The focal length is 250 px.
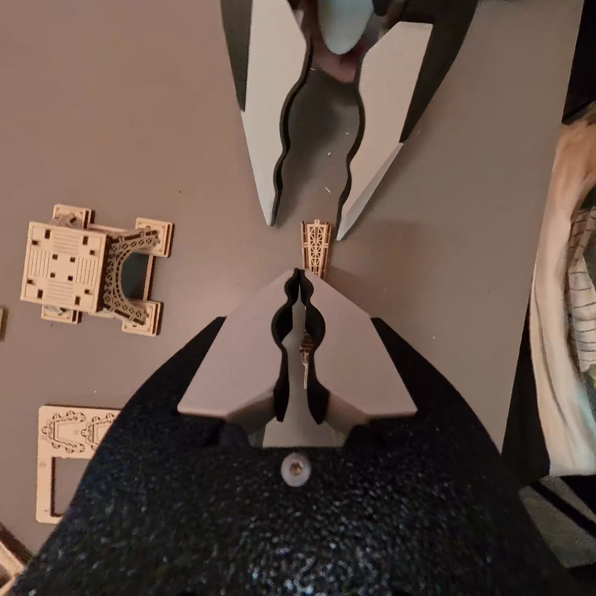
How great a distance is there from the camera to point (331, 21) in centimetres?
11.7

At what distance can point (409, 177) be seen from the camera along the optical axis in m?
0.183

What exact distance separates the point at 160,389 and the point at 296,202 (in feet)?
0.505

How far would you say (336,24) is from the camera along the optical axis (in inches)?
4.63

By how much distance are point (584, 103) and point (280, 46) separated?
13.25 inches

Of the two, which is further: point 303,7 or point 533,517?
point 533,517

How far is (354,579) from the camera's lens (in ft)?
0.124

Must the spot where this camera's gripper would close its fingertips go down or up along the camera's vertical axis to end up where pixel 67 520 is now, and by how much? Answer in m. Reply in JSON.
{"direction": "down", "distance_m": 0.056}

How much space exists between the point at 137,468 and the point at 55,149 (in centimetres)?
24.0

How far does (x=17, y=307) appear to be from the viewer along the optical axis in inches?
7.33

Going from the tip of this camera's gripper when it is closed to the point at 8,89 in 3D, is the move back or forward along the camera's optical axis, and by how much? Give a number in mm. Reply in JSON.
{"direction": "forward", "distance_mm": 27}

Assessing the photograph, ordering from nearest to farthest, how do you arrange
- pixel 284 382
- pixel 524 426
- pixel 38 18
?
pixel 284 382
pixel 38 18
pixel 524 426

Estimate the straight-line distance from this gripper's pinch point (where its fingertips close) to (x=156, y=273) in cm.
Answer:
11.0

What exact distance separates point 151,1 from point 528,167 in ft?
0.970

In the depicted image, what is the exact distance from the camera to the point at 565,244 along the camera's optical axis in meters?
0.210

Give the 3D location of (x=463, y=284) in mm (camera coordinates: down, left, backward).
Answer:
(-10, -123, -186)

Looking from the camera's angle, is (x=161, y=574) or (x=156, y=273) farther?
(x=156, y=273)

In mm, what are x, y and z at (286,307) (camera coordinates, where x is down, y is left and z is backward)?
(4, 5, -103)

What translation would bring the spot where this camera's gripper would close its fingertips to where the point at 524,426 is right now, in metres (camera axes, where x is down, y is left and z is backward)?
(0.138, -0.217, -0.087)

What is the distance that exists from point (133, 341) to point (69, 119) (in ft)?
0.549

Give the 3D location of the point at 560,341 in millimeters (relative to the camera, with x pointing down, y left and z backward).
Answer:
(37, -226, -215)

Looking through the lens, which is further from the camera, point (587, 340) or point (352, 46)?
point (587, 340)

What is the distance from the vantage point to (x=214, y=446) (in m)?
0.059

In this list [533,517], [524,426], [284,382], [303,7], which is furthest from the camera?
[533,517]

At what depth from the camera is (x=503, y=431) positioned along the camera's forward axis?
191 millimetres

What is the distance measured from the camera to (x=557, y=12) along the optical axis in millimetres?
178
